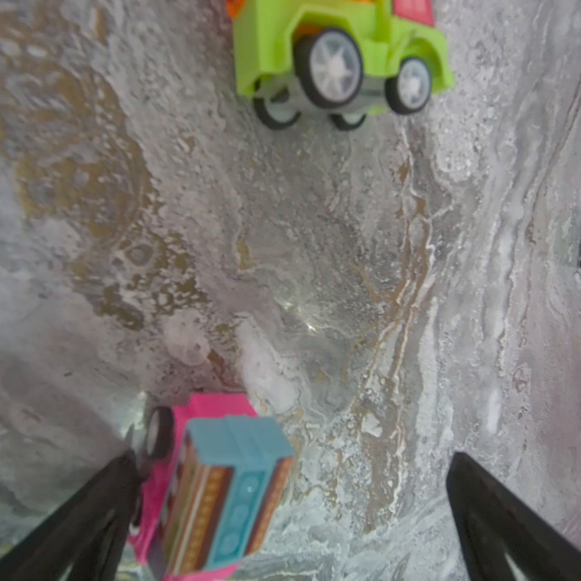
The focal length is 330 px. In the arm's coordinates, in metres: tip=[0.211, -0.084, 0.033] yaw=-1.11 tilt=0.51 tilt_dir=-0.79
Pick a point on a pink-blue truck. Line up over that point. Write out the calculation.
Pink-blue truck: pixel (217, 494)
Going straight down, the gripper lands at: (261, 419)
Offset right in the picture ≈ -0.023 m
Offset up in the picture ≈ 0.012 m (measured parallel to the ground, though from here the point appears below the landing spot)
Picture right, in the arm's axes = (cos(yaw), sin(yaw)) = (cos(-1.11), sin(-1.11)) = (0.445, -0.896)
Picture up, in the arm's axes = (-sin(yaw), cos(yaw)) = (0.896, 0.445)
Move = offset right × picture right + offset up × picture up = -0.023 × (0.445, -0.896) + 0.012 × (0.896, 0.445) = (0.001, 0.026) m
Goal = tip + move = (0.211, -0.084) + (0.001, 0.026) = (0.212, -0.058) m
Distance to move = √(0.001² + 0.026²) = 0.026 m
Lined up before moving (within 0.02 m)? 0.026 ≥ 0.02, so no
